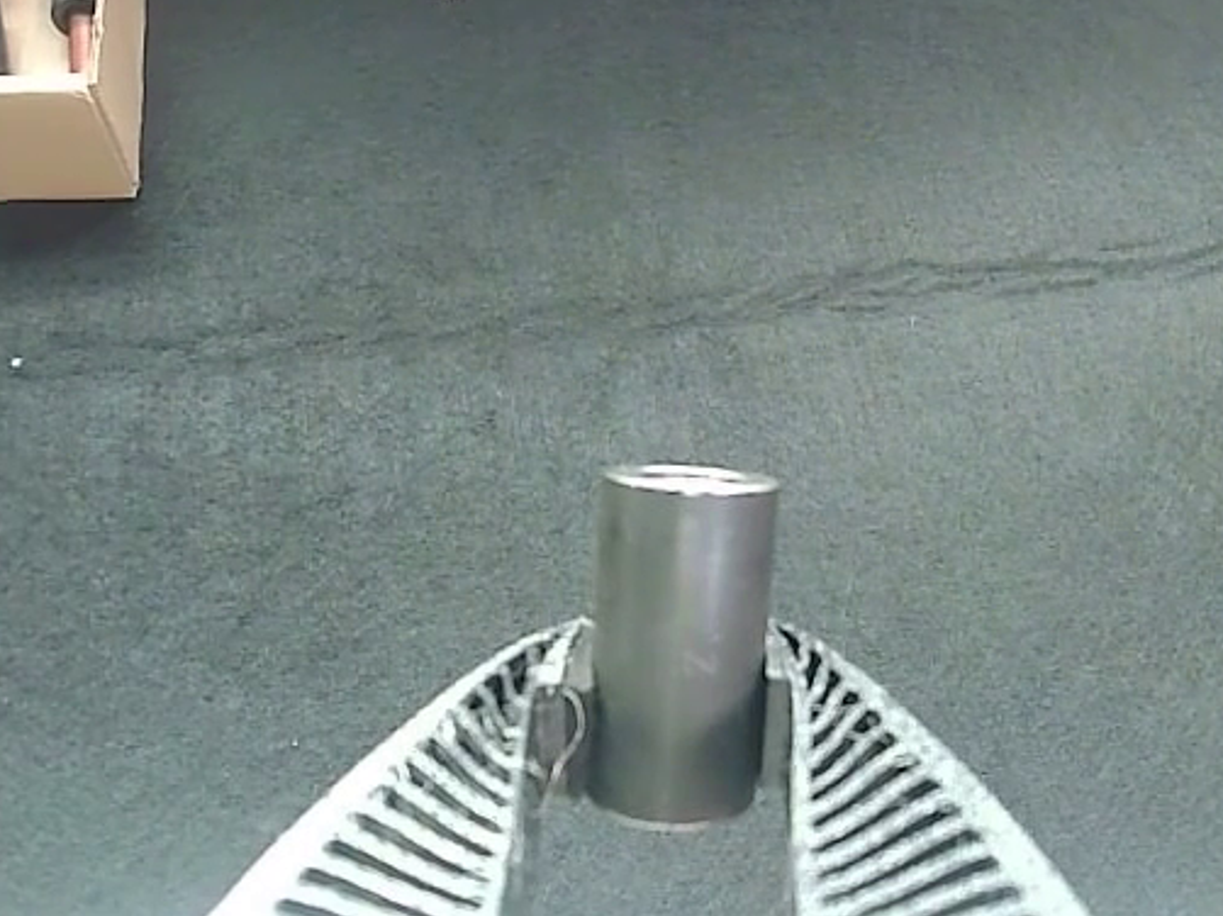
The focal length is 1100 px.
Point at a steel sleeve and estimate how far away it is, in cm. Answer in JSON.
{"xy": [685, 615], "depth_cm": 11.5}
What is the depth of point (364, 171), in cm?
32.7
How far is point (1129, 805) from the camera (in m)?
0.285
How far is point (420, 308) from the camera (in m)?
0.310
